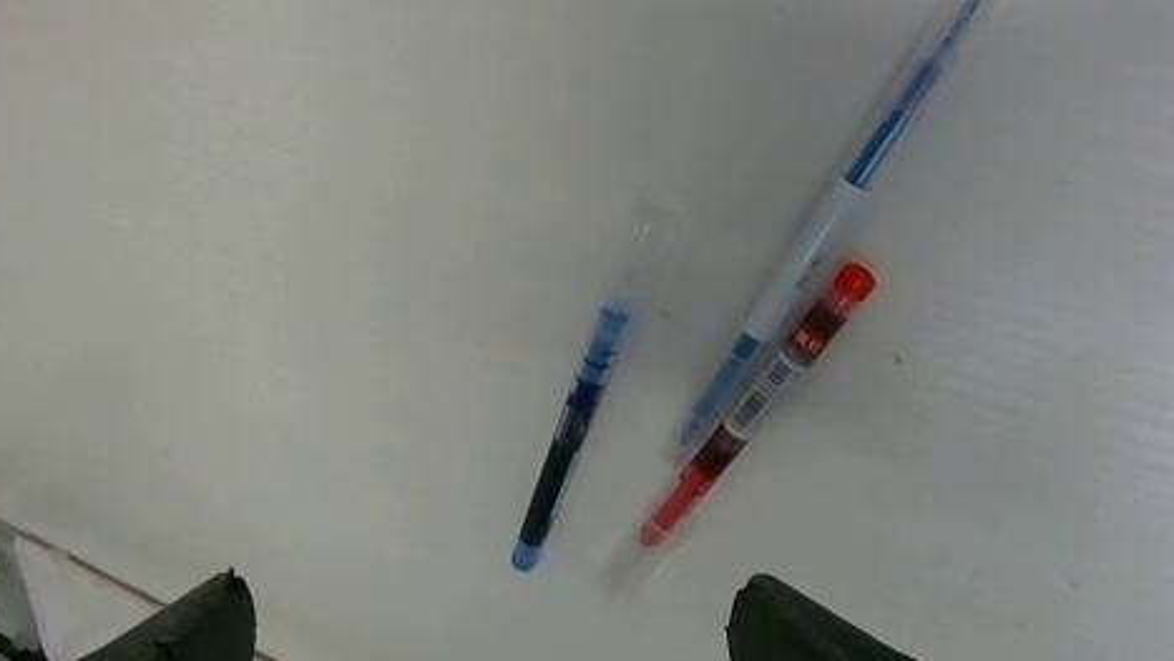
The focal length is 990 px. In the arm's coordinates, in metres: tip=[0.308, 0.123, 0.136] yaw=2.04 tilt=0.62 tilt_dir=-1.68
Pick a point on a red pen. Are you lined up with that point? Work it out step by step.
Red pen: pixel (850, 290)
Spot straight below the gripper: (781, 291)
Offset right in the image: about 0.017 m
Offset up in the image: about 0.004 m
Image right, in the arm's axes = (cos(yaw), sin(yaw)) = (cos(2.04), sin(2.04)) = (-0.452, 0.892)
Image up, in the arm's axes = (-sin(yaw), cos(yaw)) = (-0.892, -0.452)
Move = offset right * image right + offset up * image up = 0.017 * (-0.452, 0.892) + 0.004 * (-0.892, -0.452) = (-0.011, 0.013) m
New position = tip + move = (0.308, 0.123) + (-0.011, 0.013) = (0.297, 0.136) m
Distance to move = sqrt((-0.011)^2 + 0.013^2) = 0.017 m
Lined up (within 0.02 m)? 0.017 < 0.02, so yes
